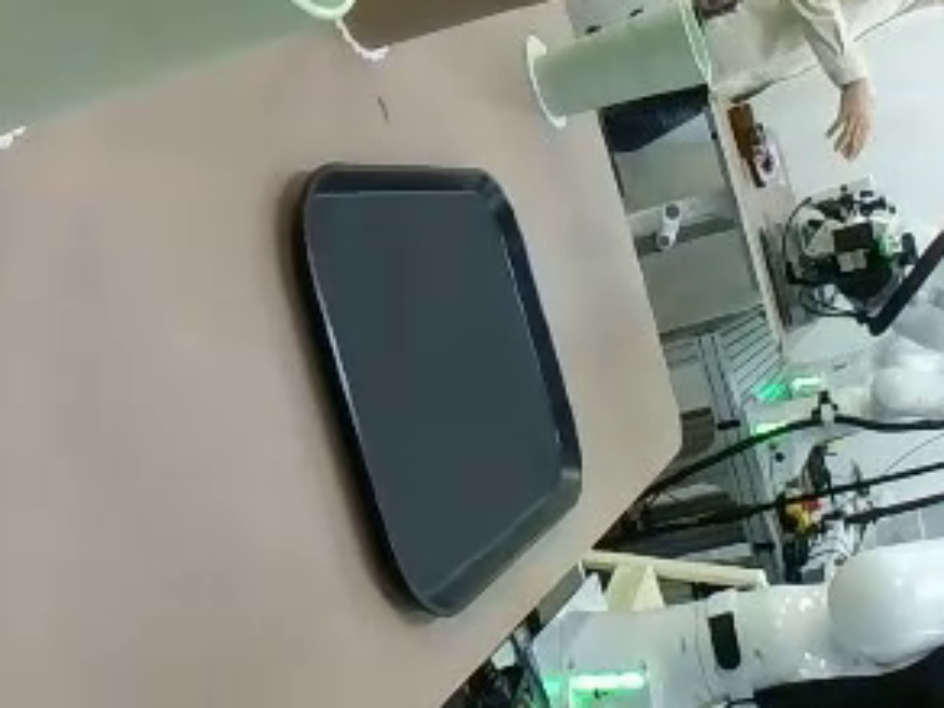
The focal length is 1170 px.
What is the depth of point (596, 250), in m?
1.248
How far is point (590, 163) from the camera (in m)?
1.298
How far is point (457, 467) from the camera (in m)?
0.771
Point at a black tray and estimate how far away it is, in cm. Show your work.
Pixel: (441, 366)
Endpoints: (385, 170), (500, 568)
Size in pixels = sqrt((500 - 385)^2 + (568 - 170)^2) = 414 px
Actual size: about 27.2 cm
Distance from the camera = focal length * actual size / size in pixels = 1170 * 27.2 / 414 = 76.9 cm
